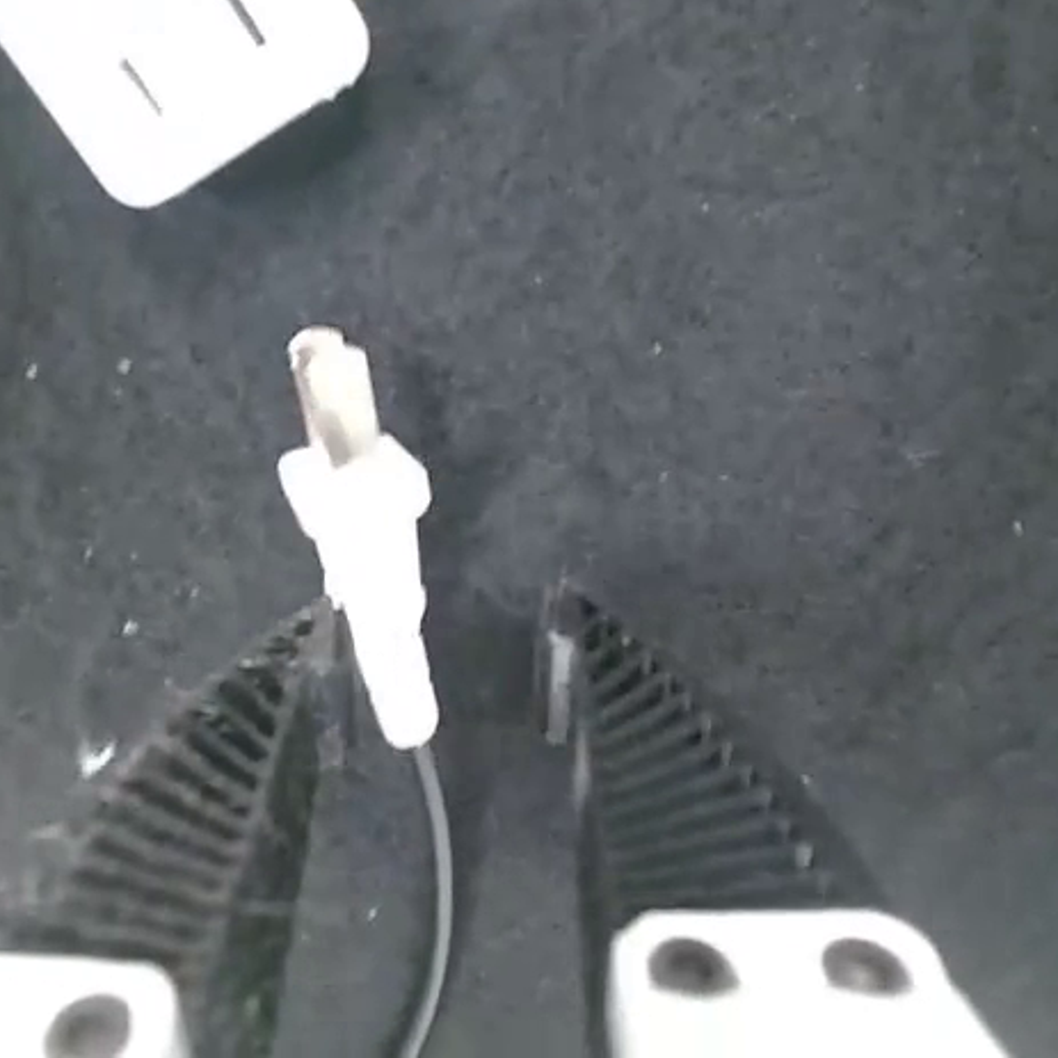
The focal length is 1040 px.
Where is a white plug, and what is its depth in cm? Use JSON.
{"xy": [355, 513], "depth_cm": 11.4}
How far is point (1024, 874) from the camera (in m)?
0.166
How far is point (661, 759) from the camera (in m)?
0.099
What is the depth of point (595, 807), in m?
0.094
